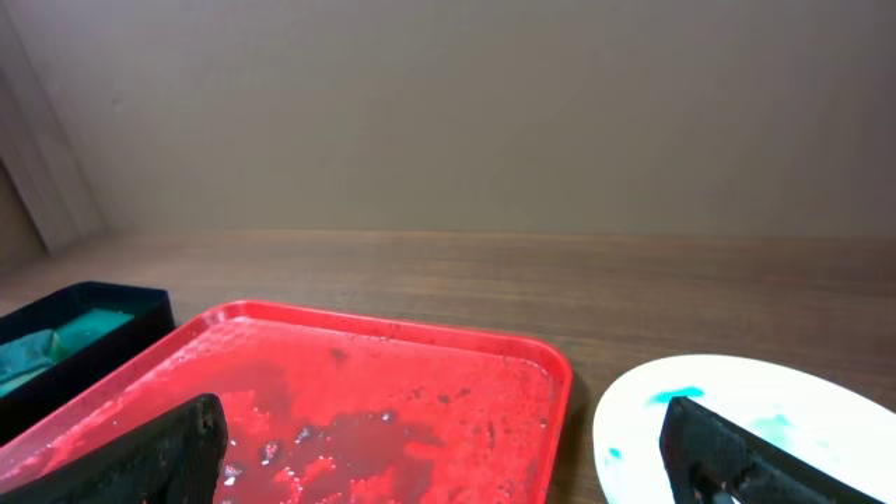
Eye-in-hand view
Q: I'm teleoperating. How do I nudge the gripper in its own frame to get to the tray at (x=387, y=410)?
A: Left: 45 millimeters, down: 188 millimeters, forward: 196 millimeters.
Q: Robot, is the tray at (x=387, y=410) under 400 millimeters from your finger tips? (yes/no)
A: Yes.
